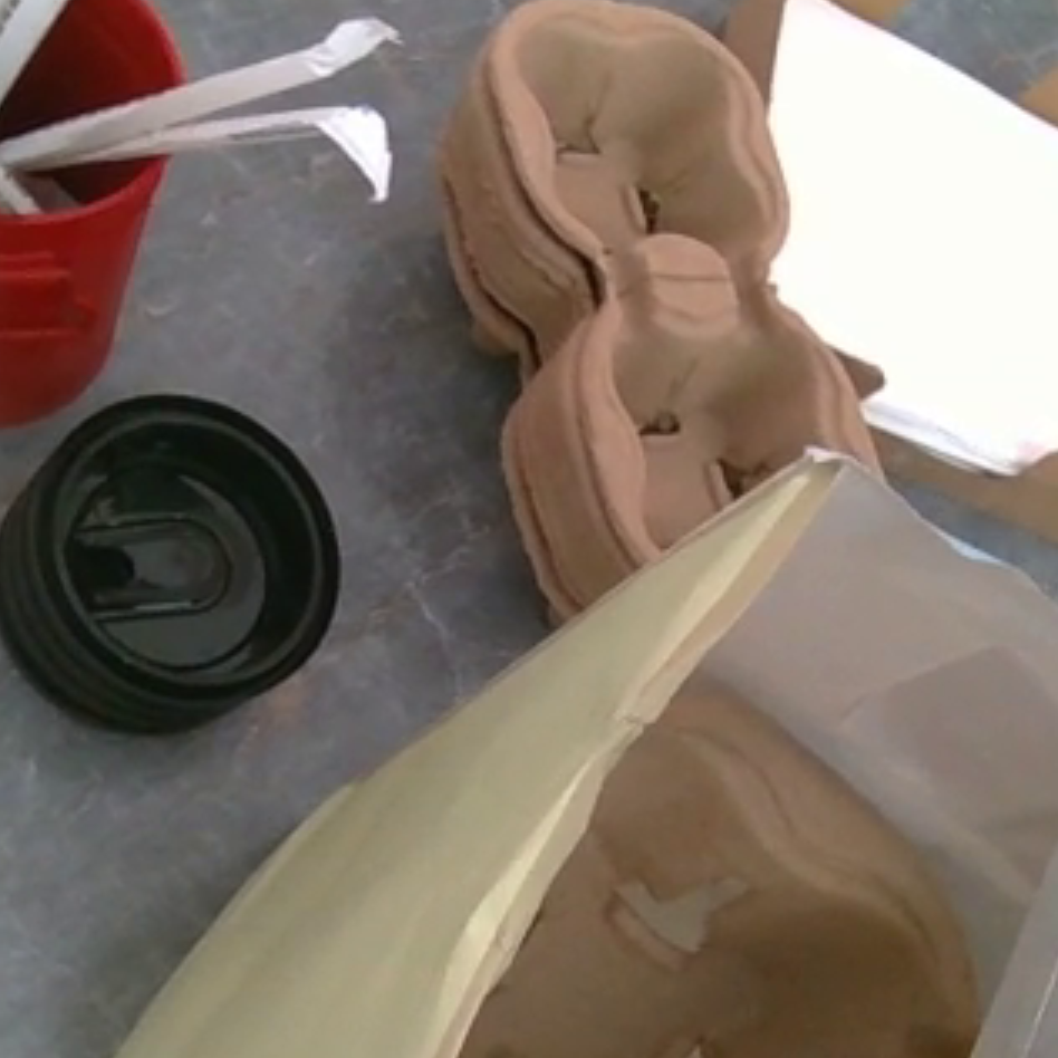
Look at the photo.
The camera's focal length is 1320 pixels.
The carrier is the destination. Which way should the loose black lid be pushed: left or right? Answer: right
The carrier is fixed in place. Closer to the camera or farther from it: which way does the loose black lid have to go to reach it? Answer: closer
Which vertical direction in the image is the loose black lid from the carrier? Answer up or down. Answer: up
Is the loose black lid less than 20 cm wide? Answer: yes
